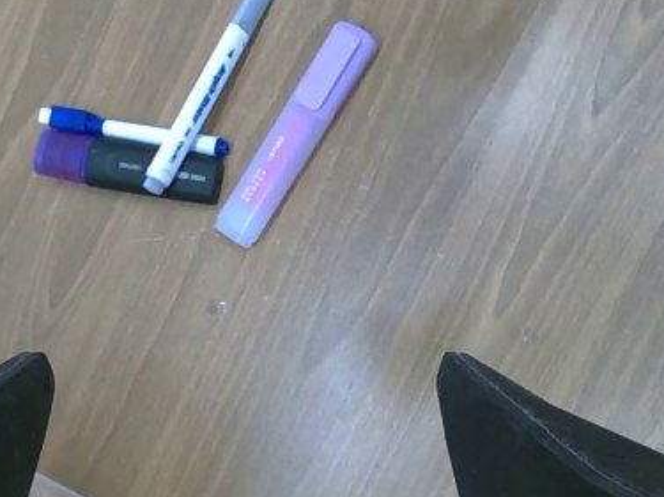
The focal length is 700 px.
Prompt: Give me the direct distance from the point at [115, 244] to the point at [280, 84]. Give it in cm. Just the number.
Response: 12.3

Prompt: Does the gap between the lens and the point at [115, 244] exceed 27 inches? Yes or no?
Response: no

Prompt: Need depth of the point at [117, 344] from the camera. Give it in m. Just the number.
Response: 0.366

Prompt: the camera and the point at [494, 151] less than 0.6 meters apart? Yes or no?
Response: yes

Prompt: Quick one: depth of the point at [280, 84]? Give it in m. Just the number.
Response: 0.355

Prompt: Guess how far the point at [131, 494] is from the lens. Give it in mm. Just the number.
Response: 359

